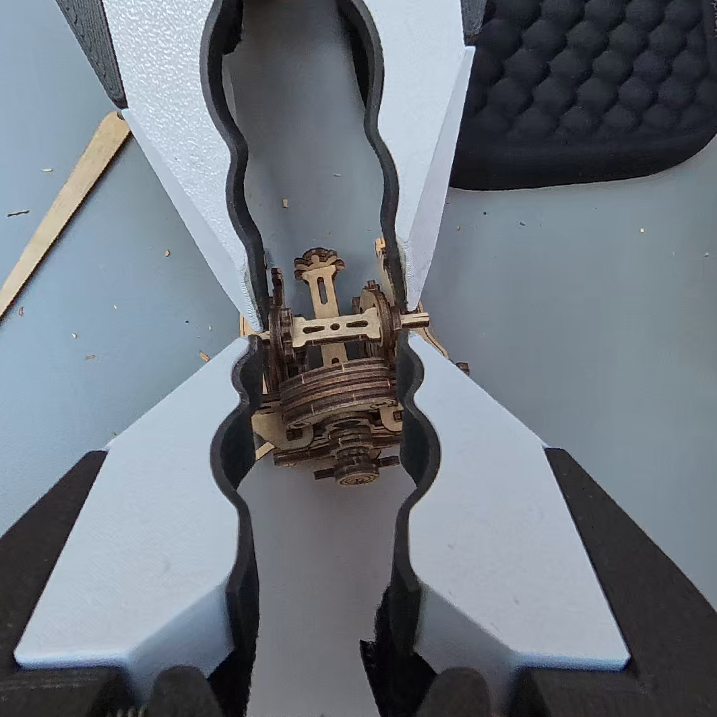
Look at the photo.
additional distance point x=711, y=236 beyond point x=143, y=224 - 10 centimetres.
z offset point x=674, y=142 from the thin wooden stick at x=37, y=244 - 8 centimetres.
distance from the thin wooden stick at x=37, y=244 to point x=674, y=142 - 26 centimetres.
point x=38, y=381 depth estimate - 17 centimetres.
